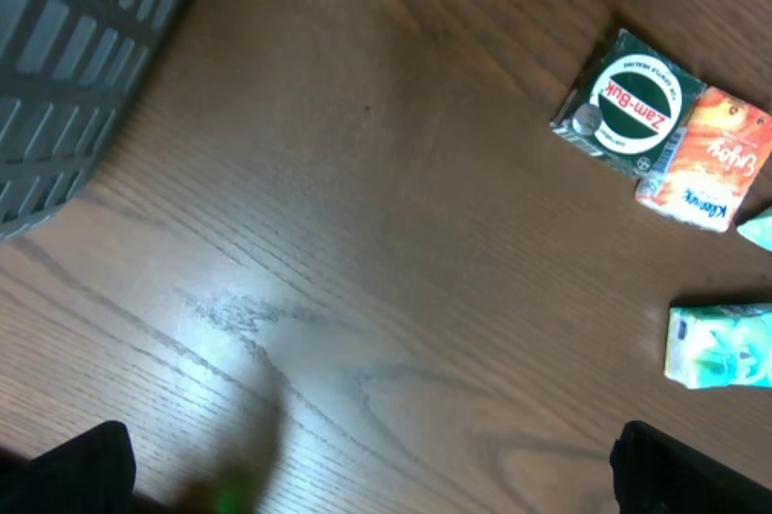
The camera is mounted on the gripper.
Would the gripper have to move left or right to meet the orange box @ [711, 153]? Tell me briefly. Answer: Confirmed: right.
How far does the TCP still need to travel forward to reach the level of the small pack @ [733, 343]? Use centimeters. Tell me briefly. Answer: 19.7 centimeters ahead.
Which way must you shift to be aligned with the Zam-Buk box @ [638, 104]: left or right? Answer in a sentence. Answer: It's right for the Zam-Buk box @ [638, 104].
Quick one: depth of the Zam-Buk box @ [638, 104]? Use centimeters. Tell me briefly. Answer: Approximately 29.0 centimeters.
